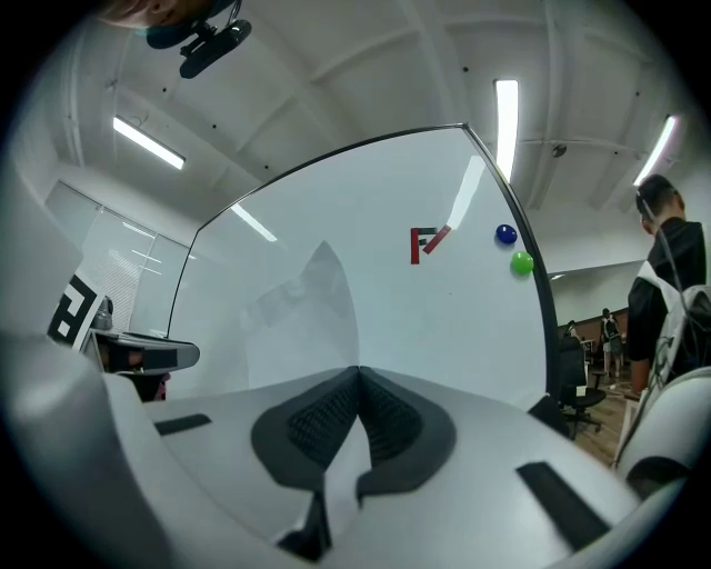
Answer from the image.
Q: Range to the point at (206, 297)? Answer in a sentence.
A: The estimated depth of the point at (206, 297) from the camera is 16.3 inches.
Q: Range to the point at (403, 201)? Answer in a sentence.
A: The estimated depth of the point at (403, 201) from the camera is 10.1 inches.
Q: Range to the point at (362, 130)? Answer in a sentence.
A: The estimated depth of the point at (362, 130) from the camera is 78.7 inches.
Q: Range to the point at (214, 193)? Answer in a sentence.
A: The estimated depth of the point at (214, 193) from the camera is 104.1 inches.
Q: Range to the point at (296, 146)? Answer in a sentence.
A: The estimated depth of the point at (296, 146) from the camera is 85.8 inches.
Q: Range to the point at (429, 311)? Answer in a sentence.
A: The estimated depth of the point at (429, 311) from the camera is 7.5 inches.
